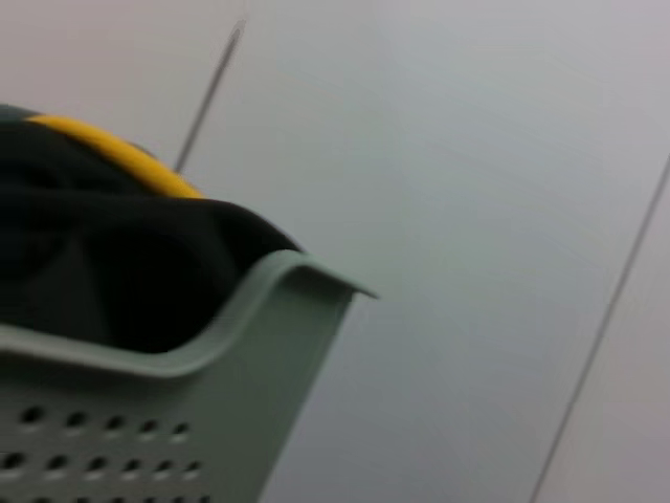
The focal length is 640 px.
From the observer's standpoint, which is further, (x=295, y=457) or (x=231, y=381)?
(x=295, y=457)

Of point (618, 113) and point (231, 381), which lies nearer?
point (231, 381)

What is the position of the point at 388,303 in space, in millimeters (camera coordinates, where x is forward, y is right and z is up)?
(459, 44, -35)

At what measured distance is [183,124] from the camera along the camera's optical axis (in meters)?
0.387

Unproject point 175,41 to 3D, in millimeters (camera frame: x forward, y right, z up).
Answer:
(380, -90, 126)

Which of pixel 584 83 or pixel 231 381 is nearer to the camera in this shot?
pixel 231 381

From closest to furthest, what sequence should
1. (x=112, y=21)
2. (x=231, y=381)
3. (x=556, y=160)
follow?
(x=231, y=381), (x=112, y=21), (x=556, y=160)

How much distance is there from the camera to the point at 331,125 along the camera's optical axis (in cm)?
42.3

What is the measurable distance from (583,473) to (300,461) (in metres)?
0.276

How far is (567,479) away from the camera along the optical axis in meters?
0.558

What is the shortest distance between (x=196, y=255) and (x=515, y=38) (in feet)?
1.250

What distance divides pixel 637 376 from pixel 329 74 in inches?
15.51

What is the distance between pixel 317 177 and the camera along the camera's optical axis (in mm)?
424

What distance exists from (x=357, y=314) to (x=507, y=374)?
149 mm

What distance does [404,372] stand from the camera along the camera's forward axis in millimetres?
472

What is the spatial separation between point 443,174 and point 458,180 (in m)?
0.014

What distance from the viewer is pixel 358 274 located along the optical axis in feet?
1.462

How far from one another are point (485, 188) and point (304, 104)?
0.156 metres

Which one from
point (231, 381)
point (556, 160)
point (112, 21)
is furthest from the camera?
point (556, 160)

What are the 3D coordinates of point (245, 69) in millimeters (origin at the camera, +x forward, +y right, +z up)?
(397, -51, 115)

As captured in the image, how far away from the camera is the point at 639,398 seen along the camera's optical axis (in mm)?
586

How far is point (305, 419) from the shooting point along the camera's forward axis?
44.2cm

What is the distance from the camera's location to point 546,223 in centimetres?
51.0
